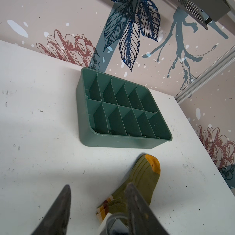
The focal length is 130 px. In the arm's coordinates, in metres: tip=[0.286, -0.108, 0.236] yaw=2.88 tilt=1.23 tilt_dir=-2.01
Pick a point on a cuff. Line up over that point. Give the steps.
Cuff: at (106, 208)
Spot straight below the gripper: (43, 221)
Offset right in the image: about 0.127 m
Offset up in the image: about 0.025 m
Image right, in the arm's axes = (cos(yaw), sin(yaw)) = (cos(2.88), sin(2.88)) = (-0.966, 0.259)
Image up, in the arm's axes = (-sin(yaw), cos(yaw)) = (-0.259, -0.966)
Move = offset right * image right + offset up * image up = 0.127 * (-0.966, 0.259) + 0.025 * (-0.259, -0.966) = (-0.129, 0.009) m
Target = tip + move = (0.286, -0.108) + (-0.129, 0.009) = (0.157, -0.099) m
Distance to move = sqrt((-0.129)^2 + 0.009^2) = 0.129 m
Lined up before the move (within 0.02 m)? 0.129 >= 0.02, so no
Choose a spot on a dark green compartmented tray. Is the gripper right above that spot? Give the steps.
Dark green compartmented tray: at (114, 142)
Spot straight below the gripper: (43, 221)
Offset right in the image: about 0.140 m
Offset up in the image: about 0.163 m
Image right, in the arm's axes = (cos(yaw), sin(yaw)) = (cos(2.88), sin(2.88)) = (-0.966, 0.259)
Image up, in the arm's axes = (-sin(yaw), cos(yaw)) = (-0.259, -0.966)
Move = offset right * image right + offset up * image up = 0.140 * (-0.966, 0.259) + 0.163 * (-0.259, -0.966) = (-0.177, -0.121) m
Target = tip + move = (0.286, -0.108) + (-0.177, -0.121) = (0.109, -0.229) m
Distance to move = sqrt((-0.177)^2 + (-0.121)^2) = 0.214 m
Lined up (within 0.02 m)? 0.214 >= 0.02, so no
